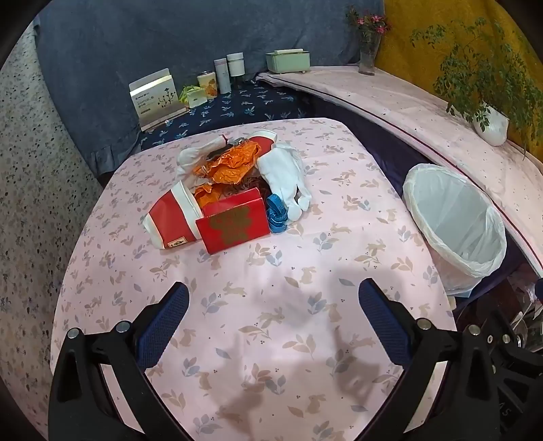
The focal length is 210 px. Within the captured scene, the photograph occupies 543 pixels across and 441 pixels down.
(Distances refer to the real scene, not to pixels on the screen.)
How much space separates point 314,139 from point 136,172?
458 mm

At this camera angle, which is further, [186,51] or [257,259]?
[186,51]

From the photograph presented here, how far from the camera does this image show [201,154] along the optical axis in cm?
30.1

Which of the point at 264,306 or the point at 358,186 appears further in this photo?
the point at 358,186

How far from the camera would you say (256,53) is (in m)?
0.814

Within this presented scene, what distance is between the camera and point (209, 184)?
0.338 metres

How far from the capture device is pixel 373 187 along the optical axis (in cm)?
32.7

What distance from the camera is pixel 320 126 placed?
48.8 centimetres

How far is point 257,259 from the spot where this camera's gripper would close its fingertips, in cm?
13.8

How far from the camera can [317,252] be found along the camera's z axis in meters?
0.265

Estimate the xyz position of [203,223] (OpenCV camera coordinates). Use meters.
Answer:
(-0.087, 0.003, 0.252)

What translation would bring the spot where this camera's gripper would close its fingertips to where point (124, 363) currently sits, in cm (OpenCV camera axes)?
(-5.0, 1.3, -8.6)

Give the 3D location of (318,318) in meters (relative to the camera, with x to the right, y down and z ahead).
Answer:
(0.052, 0.109, 0.211)

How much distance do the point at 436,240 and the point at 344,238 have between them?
0.468 ft

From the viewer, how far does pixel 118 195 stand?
0.407m

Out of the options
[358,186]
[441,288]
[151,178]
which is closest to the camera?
[441,288]

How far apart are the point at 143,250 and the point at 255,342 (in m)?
0.229

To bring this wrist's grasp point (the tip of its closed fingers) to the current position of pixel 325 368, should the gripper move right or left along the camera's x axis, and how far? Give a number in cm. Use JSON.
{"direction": "right", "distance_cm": 5.6}

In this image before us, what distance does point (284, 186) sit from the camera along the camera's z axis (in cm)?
28.1

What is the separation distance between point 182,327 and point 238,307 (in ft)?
0.249

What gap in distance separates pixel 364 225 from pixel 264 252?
14.9cm

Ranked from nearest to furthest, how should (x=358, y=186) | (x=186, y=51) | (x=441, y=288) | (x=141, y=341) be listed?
(x=141, y=341) < (x=441, y=288) < (x=358, y=186) < (x=186, y=51)

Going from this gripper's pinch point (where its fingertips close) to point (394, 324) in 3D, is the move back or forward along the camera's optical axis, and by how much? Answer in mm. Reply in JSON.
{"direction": "back", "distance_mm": 62}

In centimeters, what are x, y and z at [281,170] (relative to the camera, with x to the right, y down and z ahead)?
(1.3, -6.8, 27.9)

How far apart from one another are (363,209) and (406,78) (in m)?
1.145

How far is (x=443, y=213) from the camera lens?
0.391 m

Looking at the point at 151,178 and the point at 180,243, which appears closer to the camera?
the point at 180,243
